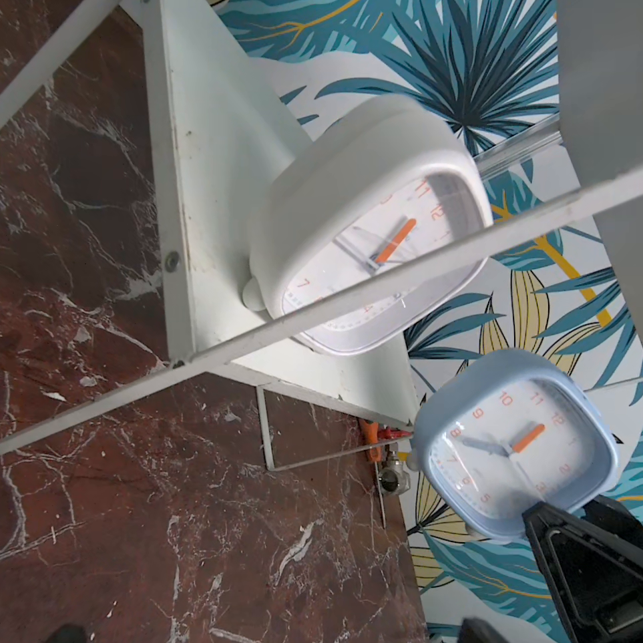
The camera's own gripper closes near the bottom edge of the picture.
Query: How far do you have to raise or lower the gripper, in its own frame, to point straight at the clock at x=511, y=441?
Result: Down by 5.3 cm.
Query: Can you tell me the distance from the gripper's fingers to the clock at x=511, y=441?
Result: 20.9 cm.
